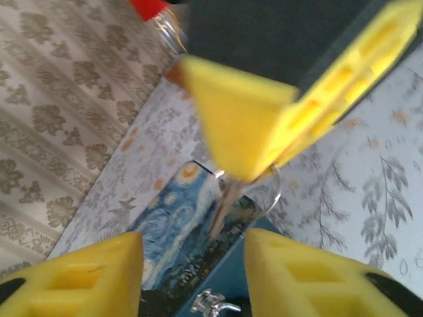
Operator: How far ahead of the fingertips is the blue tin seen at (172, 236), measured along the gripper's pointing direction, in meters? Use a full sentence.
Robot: Along the tool axis, the blue tin seen at (172, 236) sits beyond the tool tip by 0.136 m.
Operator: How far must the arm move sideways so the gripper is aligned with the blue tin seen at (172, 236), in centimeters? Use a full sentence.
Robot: I need to move sideways to line up with the blue tin seen at (172, 236), and the move is 1.8 cm to the left.
